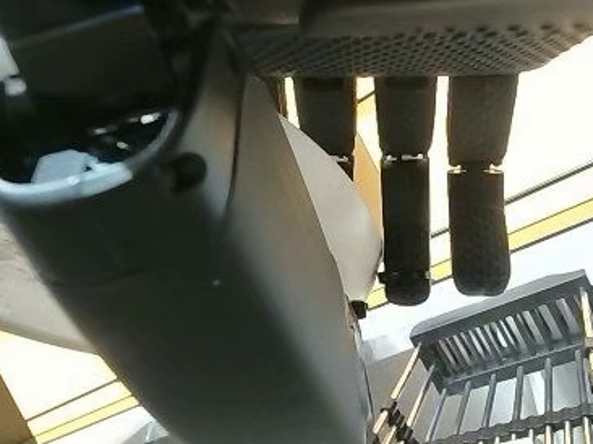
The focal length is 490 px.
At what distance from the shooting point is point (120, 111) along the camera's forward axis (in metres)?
0.054

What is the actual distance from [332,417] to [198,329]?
33 millimetres

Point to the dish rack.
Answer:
(529, 412)

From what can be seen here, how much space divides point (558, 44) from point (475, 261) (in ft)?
0.276

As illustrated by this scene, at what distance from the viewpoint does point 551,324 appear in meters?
0.489

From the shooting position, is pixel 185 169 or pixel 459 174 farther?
pixel 459 174

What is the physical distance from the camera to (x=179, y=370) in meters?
0.069

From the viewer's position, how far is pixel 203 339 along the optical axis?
0.065m

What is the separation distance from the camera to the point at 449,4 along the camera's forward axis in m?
0.053

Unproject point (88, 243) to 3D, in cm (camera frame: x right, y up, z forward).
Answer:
(-2.2, -0.3, 5.6)

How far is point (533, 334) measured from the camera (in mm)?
500

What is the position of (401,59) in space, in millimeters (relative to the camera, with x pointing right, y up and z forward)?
(15, 22, 68)

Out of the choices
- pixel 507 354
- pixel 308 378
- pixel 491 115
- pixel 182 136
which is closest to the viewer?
pixel 182 136

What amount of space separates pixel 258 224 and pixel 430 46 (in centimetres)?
3.2

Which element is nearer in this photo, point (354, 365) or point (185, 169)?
point (185, 169)

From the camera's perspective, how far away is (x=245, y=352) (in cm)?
6.8

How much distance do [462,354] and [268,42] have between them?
0.548 meters

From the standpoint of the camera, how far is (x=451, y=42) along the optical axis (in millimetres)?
62
